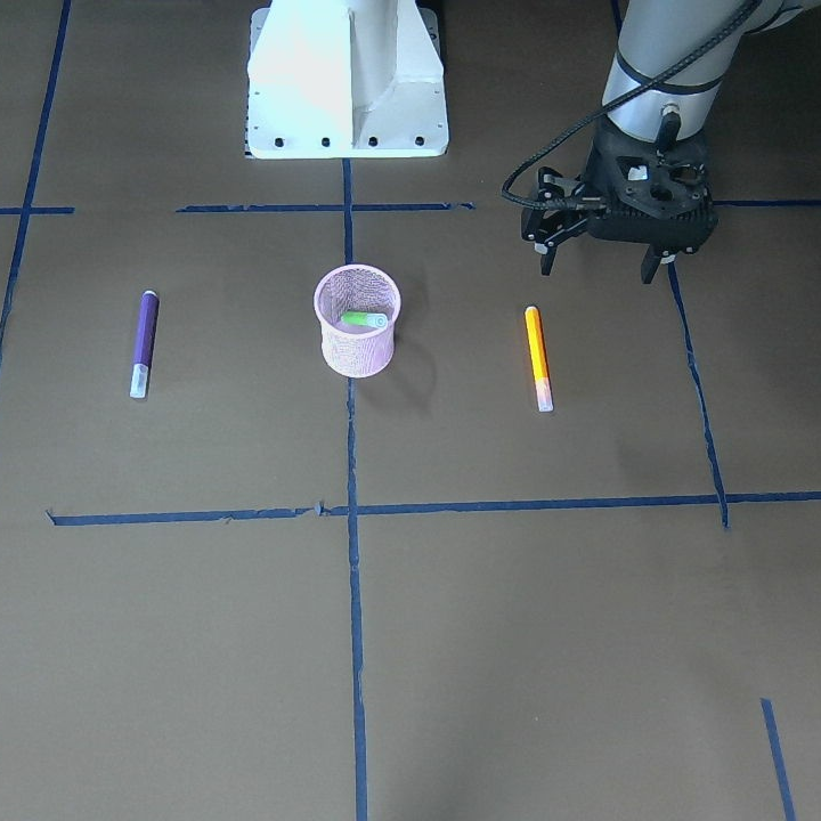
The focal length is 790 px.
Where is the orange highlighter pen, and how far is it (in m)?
(538, 351), 0.914 m
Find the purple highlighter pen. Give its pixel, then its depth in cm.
(148, 307), 91.7 cm
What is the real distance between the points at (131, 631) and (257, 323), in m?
0.364
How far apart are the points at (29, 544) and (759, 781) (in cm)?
75.1
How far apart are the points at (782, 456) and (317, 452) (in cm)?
52.0
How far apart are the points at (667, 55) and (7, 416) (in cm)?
73.7
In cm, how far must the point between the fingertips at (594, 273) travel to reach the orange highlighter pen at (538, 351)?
20.1
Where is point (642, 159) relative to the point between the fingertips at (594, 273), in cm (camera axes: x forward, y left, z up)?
-16.5, 0.6, 5.0
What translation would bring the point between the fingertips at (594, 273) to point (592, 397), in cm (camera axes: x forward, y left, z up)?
18.5, -4.2, -10.9
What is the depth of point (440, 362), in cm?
91.2
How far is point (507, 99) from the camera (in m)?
1.082
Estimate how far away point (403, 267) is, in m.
0.964
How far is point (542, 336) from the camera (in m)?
0.921
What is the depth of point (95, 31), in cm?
110.0
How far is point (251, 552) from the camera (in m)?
0.812
